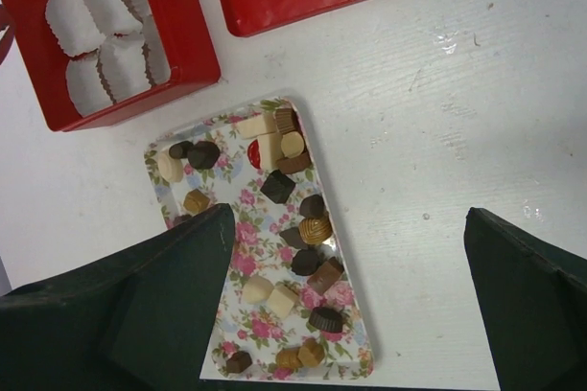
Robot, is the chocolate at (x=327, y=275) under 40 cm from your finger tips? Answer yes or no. yes
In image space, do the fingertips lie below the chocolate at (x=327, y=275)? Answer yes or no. no
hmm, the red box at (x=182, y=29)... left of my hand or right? left
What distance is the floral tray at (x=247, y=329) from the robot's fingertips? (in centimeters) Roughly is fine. ~40 cm
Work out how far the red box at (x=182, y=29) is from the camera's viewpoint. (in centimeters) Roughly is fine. ~39 cm
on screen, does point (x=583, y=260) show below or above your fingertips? below
